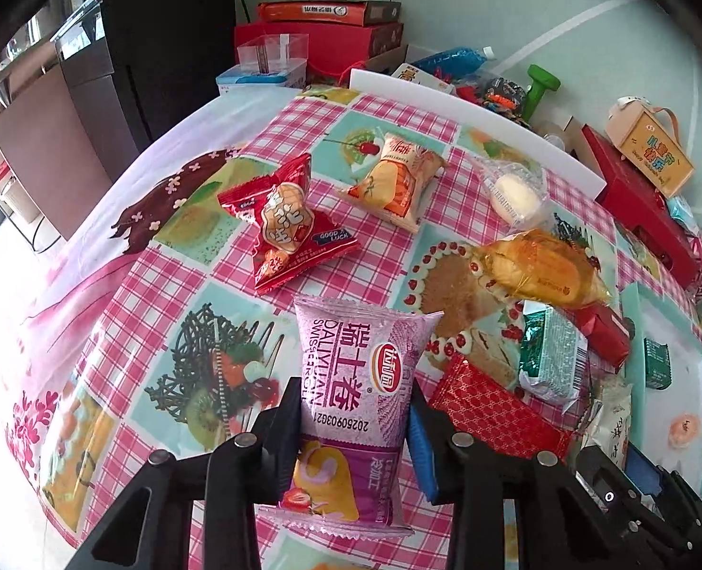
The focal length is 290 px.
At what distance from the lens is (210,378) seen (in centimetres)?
15.9

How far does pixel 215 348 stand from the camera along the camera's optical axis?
0.557ft

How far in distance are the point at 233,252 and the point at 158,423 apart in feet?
0.438

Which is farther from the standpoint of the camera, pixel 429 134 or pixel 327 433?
pixel 429 134

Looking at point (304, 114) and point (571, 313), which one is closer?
point (571, 313)

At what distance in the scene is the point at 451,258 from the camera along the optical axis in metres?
0.217

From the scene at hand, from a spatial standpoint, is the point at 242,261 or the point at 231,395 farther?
the point at 242,261

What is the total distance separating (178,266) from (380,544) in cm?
23.5

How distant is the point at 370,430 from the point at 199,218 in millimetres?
215

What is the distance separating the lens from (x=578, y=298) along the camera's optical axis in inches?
6.73

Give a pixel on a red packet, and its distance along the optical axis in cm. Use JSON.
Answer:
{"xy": [285, 221], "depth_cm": 16.6}

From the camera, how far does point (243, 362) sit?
167mm

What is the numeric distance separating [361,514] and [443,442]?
41 mm

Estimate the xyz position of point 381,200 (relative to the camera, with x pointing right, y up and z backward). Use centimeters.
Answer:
(2.2, 6.2, -20.7)

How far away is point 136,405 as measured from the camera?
142 millimetres

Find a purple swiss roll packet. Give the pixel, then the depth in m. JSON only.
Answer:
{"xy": [356, 360], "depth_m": 0.098}

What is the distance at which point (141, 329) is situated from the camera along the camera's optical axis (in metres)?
0.168

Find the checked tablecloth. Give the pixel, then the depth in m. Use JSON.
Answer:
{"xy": [171, 288], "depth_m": 0.187}

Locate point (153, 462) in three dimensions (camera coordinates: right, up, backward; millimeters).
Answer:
(-57, -49, -57)

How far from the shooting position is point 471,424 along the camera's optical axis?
149mm
